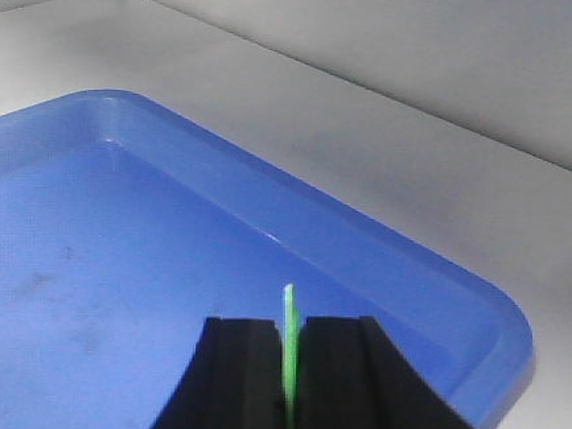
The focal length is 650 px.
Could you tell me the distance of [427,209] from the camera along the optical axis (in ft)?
1.308

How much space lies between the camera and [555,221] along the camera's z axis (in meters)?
0.395

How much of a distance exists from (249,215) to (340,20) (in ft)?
0.775

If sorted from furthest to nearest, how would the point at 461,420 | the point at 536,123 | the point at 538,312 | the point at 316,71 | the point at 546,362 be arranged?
the point at 316,71
the point at 536,123
the point at 538,312
the point at 546,362
the point at 461,420

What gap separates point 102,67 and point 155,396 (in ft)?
1.151

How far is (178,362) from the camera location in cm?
28.9

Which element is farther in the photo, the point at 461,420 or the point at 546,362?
the point at 546,362

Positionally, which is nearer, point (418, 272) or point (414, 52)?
point (418, 272)

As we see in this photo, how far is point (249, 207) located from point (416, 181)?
0.118 meters

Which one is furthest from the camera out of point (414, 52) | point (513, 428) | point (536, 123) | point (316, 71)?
point (316, 71)

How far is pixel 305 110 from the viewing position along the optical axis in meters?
0.498

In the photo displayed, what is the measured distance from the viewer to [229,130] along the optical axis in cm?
46.8

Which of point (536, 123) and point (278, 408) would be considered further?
point (536, 123)

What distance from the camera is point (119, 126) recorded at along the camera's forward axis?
0.430 m

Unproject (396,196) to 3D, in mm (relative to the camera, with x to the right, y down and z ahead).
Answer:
(69, -12, 408)

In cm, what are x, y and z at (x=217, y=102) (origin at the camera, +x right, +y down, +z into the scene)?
(-5.3, -8.7, 50.3)

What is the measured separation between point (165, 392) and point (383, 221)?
16.9 cm

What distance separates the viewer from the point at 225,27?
2.069 ft

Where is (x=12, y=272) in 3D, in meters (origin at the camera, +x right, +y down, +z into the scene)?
(-0.136, 0.029, 0.329)

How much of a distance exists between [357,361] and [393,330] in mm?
212

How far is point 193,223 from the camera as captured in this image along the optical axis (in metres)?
0.371

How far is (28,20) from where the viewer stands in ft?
2.042

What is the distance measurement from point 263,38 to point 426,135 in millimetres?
207
